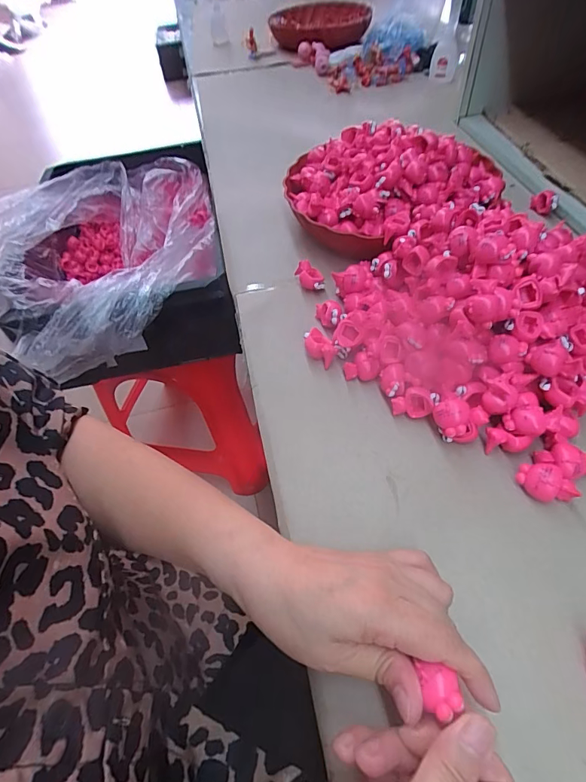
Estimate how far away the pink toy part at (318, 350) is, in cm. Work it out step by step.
Endpoints: (304, 336), (334, 359)
Real size ≈ 3.5 cm
Size in pixels = √((334 − 304)² + (359 − 336)²) = 38 px
Focal length ≈ 420 px
Depth = focal length × real size ÷ size in pixels = 420 × 3.5 ÷ 38 = 38.7 cm
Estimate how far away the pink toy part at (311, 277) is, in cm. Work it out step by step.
Endpoints: (299, 261), (323, 290)
Real size ≈ 3.9 cm
Size in pixels = √((323 − 299)² + (290 − 261)²) = 38 px
Depth = focal length × real size ÷ size in pixels = 420 × 3.9 ÷ 38 = 43.1 cm
